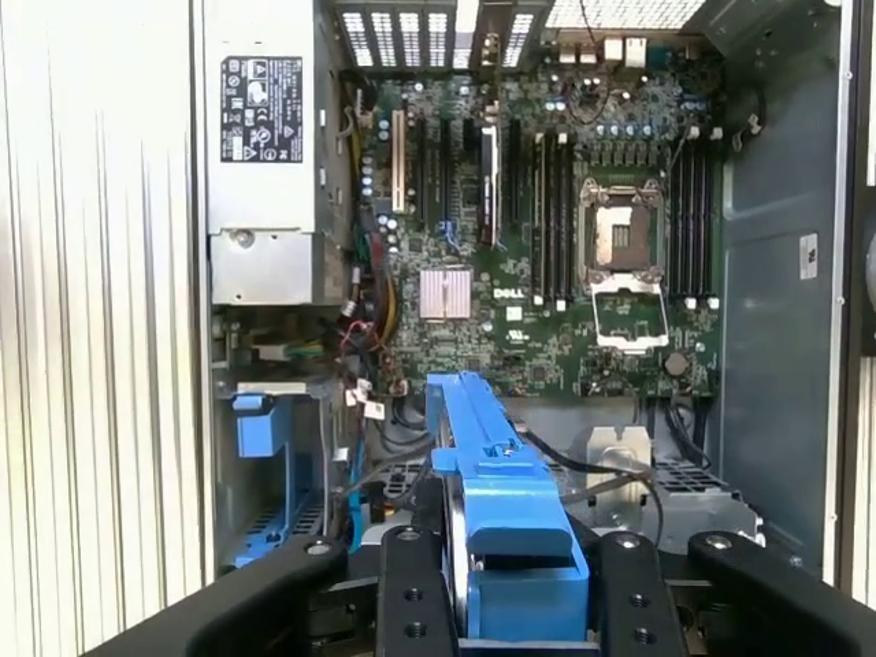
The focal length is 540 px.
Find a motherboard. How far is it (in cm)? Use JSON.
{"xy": [542, 204], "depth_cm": 47.8}
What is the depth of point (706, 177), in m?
0.483
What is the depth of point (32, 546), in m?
0.512
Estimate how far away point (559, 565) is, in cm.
10.1
